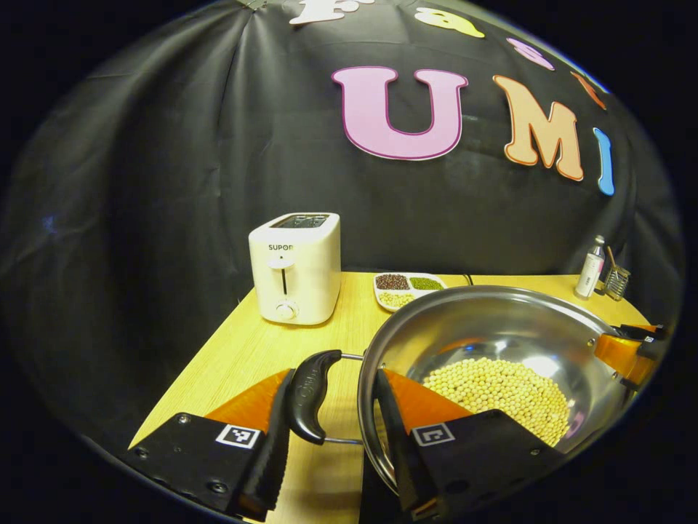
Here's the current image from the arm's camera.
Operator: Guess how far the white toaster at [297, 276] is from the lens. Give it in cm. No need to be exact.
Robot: 30
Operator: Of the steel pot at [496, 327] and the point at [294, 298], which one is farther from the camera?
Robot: point at [294, 298]
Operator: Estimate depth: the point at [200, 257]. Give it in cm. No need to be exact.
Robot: 46
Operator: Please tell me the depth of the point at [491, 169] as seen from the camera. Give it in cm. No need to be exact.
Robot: 44
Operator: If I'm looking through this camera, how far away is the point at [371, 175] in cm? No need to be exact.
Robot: 50
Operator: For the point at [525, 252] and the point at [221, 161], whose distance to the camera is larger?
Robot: point at [525, 252]
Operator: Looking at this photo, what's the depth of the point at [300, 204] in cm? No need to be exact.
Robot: 53
